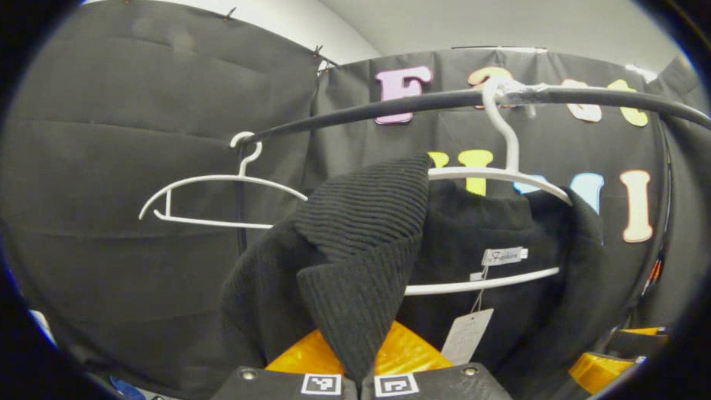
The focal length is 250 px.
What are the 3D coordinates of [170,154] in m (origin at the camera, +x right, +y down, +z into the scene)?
(-0.799, -0.211, 0.814)

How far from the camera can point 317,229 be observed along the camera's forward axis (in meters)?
0.15

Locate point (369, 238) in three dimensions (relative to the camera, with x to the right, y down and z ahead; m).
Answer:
(0.008, 0.024, 0.132)

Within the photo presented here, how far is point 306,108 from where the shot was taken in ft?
5.01

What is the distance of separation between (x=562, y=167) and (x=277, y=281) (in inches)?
48.64

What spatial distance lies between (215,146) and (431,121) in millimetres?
1123

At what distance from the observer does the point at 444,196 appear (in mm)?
209

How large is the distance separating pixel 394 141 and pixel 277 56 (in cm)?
104.0

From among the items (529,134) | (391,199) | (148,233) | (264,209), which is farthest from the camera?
(264,209)

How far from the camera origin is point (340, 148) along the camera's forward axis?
4.688 ft

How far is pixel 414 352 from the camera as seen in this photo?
0.292 ft

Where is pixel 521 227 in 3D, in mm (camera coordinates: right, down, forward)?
(192, 38, 234)

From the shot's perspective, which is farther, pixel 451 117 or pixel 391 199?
pixel 451 117

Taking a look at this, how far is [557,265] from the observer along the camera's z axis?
8.87 inches

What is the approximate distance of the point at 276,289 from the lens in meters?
0.16

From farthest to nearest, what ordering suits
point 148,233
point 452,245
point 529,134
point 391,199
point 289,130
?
point 529,134, point 148,233, point 289,130, point 452,245, point 391,199

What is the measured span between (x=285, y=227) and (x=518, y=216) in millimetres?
248

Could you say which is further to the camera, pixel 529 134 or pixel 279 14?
pixel 279 14

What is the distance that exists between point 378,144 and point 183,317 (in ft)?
4.74

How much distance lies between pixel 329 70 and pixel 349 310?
1.94 metres

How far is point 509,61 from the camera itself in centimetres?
101.5

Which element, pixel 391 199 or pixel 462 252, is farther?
pixel 462 252

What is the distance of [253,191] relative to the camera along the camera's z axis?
45.45 inches
